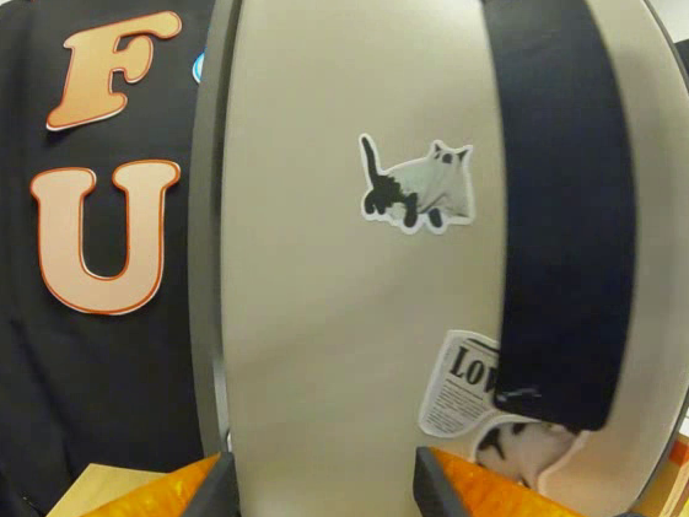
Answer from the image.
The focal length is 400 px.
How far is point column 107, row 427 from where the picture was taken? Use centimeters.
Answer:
70.3 cm
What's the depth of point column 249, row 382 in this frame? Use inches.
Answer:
9.6 in
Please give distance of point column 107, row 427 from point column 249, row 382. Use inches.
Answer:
29.4 in
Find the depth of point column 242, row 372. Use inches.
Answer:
9.7 in
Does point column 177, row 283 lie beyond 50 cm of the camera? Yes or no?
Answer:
yes
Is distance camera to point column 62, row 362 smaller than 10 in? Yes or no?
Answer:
no
